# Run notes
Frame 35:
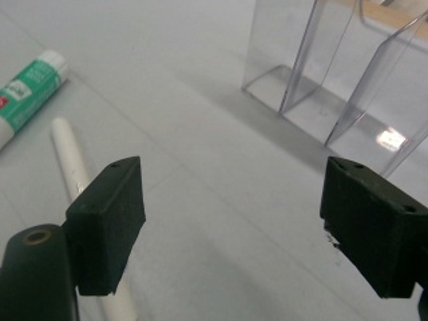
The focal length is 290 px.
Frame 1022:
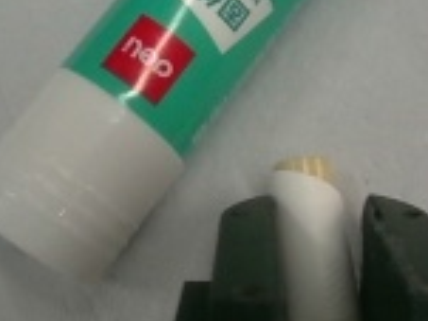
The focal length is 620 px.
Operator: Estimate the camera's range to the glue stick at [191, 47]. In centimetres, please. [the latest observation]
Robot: 9.6 centimeters
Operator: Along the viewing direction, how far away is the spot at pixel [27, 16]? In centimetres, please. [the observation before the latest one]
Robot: 29.9 centimeters
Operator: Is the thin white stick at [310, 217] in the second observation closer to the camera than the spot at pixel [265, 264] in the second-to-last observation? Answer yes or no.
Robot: yes
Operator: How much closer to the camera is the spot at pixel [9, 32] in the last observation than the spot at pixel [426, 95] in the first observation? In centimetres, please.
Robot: 2.6 centimeters
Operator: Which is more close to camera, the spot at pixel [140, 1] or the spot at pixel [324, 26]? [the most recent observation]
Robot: the spot at pixel [140, 1]
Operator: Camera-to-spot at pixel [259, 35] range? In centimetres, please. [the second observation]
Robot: 10.2 centimeters
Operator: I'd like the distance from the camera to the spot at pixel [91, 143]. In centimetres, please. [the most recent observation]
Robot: 9.2 centimeters
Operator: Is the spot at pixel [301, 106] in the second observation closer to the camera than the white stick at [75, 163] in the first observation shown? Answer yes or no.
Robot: yes
